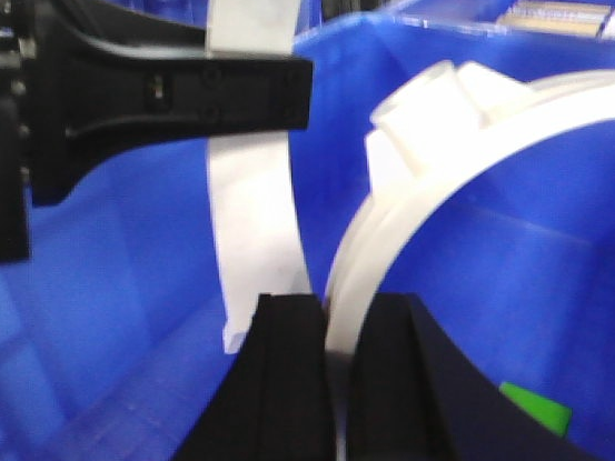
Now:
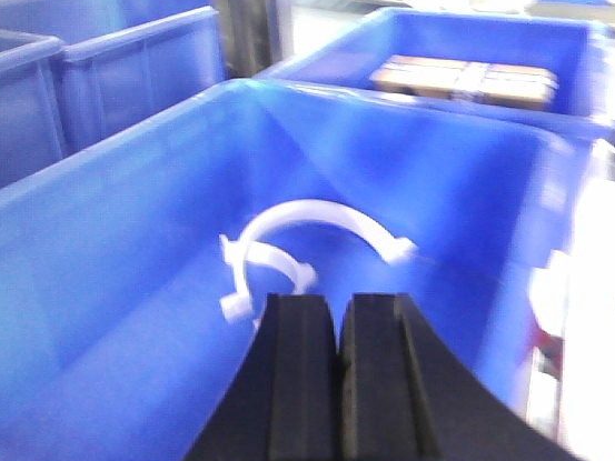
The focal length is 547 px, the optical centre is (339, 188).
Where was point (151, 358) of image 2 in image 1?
hidden
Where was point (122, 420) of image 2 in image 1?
hidden
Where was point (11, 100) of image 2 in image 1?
hidden
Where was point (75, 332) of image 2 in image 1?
[169, 304]
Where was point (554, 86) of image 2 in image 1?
out of view
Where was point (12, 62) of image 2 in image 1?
out of view
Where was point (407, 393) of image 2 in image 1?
on the gripper
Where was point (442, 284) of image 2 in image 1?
[607, 274]
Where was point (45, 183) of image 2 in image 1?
hidden
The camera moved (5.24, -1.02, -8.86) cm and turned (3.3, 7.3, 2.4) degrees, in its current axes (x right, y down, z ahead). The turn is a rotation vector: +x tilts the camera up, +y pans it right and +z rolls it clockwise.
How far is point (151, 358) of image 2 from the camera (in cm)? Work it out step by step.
Same point in image 1: hidden, so can't triangulate
Depth by eye ≈ 44.0 cm
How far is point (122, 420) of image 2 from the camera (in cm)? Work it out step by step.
Same point in image 1: hidden, so can't triangulate
Depth by eye ≈ 39.3 cm
